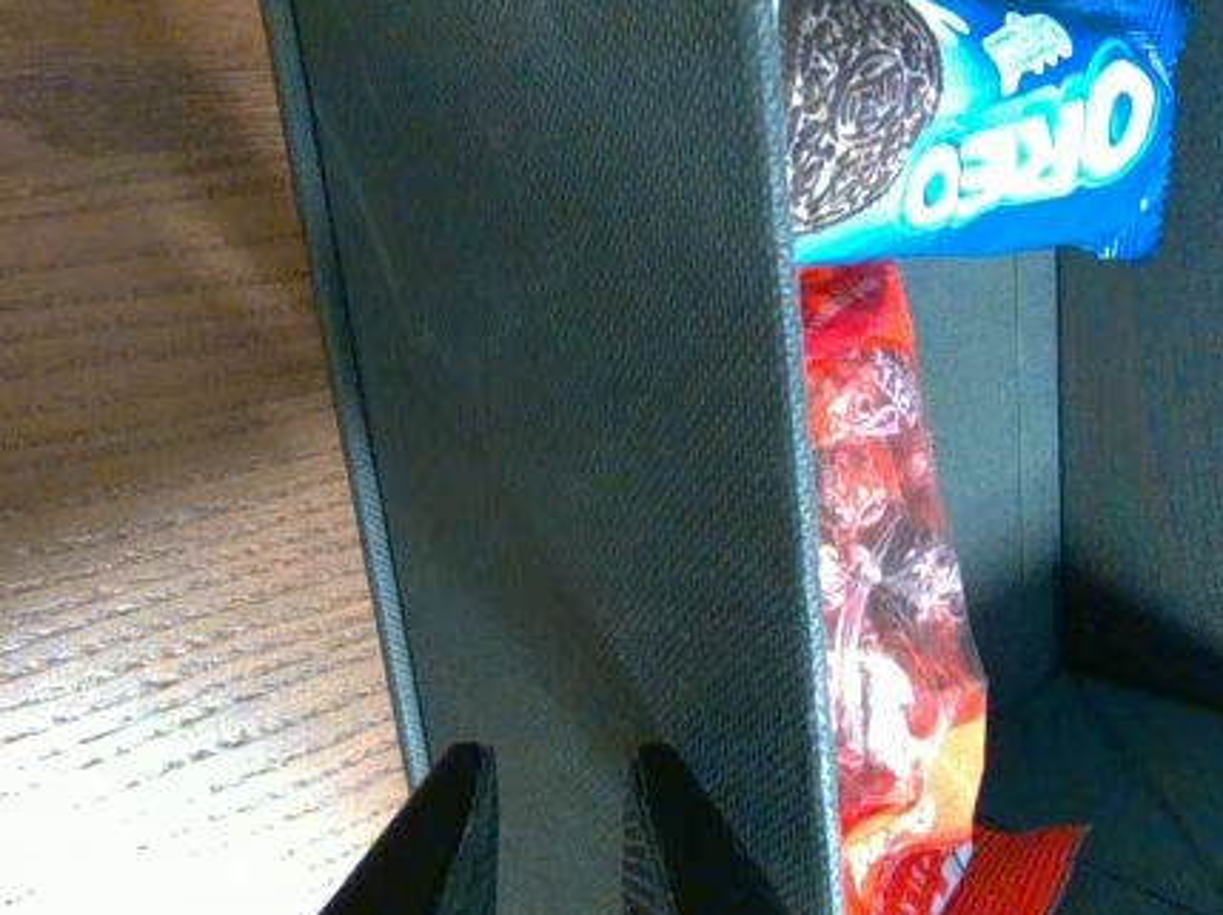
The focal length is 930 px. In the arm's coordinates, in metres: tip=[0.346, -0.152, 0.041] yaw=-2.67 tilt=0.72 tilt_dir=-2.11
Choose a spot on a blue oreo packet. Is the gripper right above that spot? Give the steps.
Blue oreo packet: pixel (982, 92)
Spot straight below the gripper: (331, 655)
Offset right in the picture ≈ 0.094 m
Offset up in the picture ≈ 0.089 m
Picture right, in the arm's axes = (cos(yaw), sin(yaw)) = (cos(-2.67), sin(-2.67)) = (-0.891, -0.454)
Picture up, in the arm's axes = (-sin(yaw), cos(yaw)) = (0.454, -0.891)
Move = offset right × picture right + offset up × picture up = 0.094 × (-0.891, -0.454) + 0.089 × (0.454, -0.891) = (-0.043, -0.122) m
Target = tip + move = (0.346, -0.152) + (-0.043, -0.122) = (0.303, -0.274) m
Distance to move = √((-0.043)² + (-0.122)²) = 0.129 m
Lined up (within 0.02 m)? 0.129 ≥ 0.02, so no
